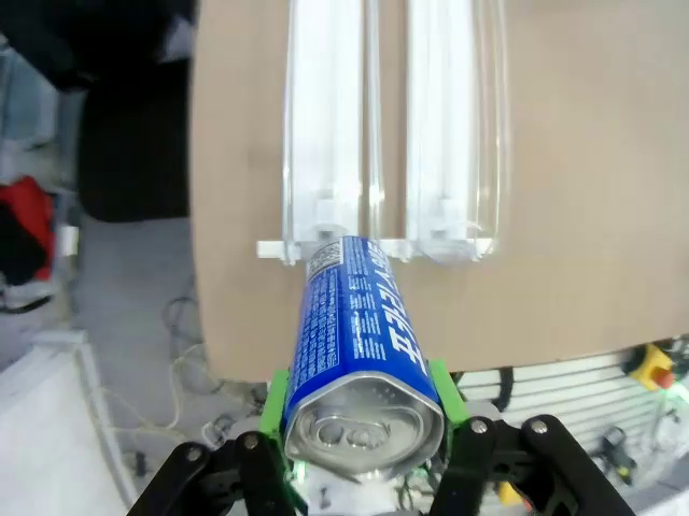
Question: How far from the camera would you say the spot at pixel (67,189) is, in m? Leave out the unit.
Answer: 1.112

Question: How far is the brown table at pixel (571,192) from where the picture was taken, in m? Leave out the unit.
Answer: 0.402

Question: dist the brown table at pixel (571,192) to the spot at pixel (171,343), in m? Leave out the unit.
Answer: 1.372

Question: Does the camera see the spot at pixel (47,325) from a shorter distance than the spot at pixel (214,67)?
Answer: nope

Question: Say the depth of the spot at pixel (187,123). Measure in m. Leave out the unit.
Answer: 0.778

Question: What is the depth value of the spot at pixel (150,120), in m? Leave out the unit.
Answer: 0.768

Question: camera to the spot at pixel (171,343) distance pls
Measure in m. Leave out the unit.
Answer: 1.342

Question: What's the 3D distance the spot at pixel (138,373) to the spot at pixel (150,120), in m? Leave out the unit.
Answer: 1.026

